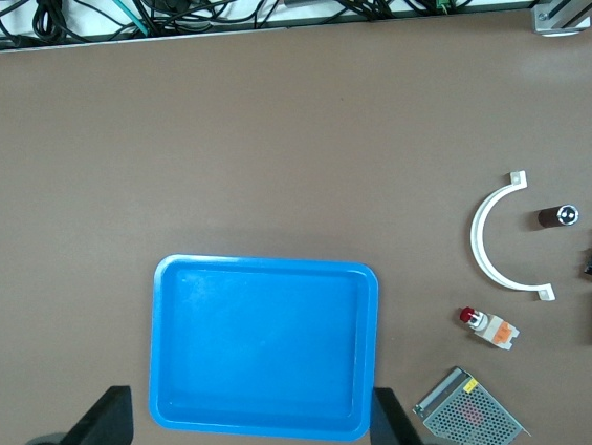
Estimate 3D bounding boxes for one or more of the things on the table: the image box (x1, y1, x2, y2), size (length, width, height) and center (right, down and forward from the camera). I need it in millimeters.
1. white bottle: [460, 306, 520, 349], [85, 36, 26], [287, 156, 612] mm

